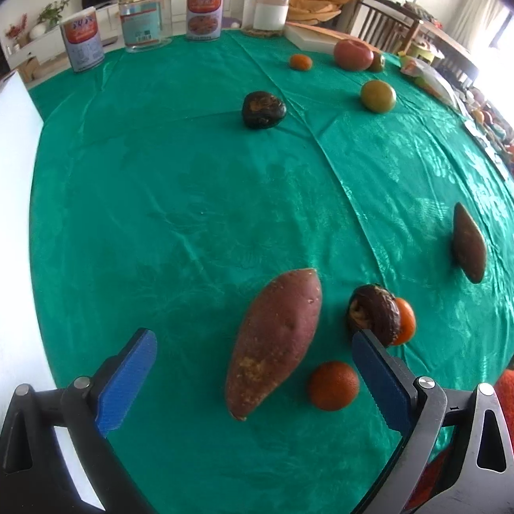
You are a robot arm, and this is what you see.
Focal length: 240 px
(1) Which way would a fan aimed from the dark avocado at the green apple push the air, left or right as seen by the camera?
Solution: right
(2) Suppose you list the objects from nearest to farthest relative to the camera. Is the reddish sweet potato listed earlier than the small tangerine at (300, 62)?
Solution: yes
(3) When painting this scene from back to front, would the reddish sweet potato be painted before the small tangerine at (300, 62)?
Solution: no
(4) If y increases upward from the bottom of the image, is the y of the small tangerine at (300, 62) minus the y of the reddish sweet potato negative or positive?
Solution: positive
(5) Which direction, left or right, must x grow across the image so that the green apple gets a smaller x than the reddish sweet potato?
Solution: left
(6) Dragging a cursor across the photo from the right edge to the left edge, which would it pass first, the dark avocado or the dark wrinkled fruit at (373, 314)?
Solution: the dark wrinkled fruit
